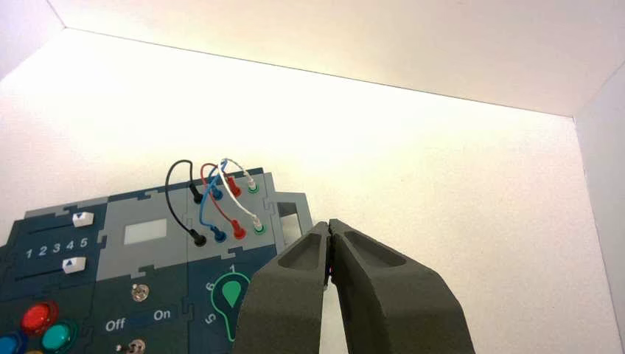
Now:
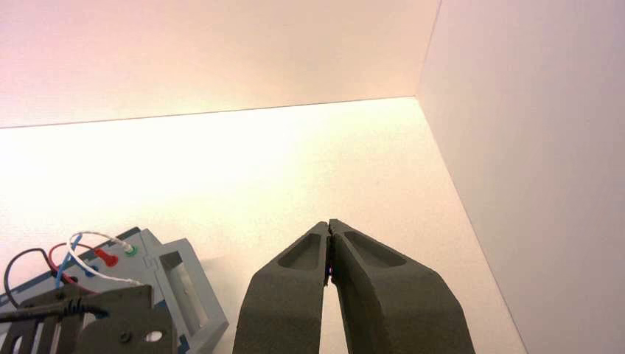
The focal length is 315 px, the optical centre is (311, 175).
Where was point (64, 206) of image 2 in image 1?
[195, 129]
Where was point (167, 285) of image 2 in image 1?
[279, 231]
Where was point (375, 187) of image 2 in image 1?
[498, 203]
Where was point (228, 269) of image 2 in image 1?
hidden
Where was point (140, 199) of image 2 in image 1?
[259, 142]
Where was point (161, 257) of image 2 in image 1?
[278, 204]
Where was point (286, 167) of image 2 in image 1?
[405, 153]
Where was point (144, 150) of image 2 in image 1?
[272, 97]
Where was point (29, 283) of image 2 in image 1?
[167, 188]
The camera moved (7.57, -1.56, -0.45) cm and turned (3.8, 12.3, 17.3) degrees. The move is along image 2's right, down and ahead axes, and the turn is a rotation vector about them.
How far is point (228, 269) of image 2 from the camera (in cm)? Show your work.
Match in image 1: hidden, so can't triangulate
Estimated depth ≈ 44.9 cm
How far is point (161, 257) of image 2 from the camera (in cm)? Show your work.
Match in image 1: (278, 204)
Lens distortion: small
With the camera's turn undone = (278, 204) rotated by (-3.8, -12.3, -17.3) degrees = (222, 246)
Parallax in x = 222 − 161 = 61 px
Pixels from centre = 222 − 311 = -89 px
Depth = (focal length × move right − pixels from centre × move ahead) / parallax = (315 × 7.57 − (-89) × (-0.45)) / 61 = (2384.55 − 40.05) / 61 = 2344.5 / 61 = 38.4 cm
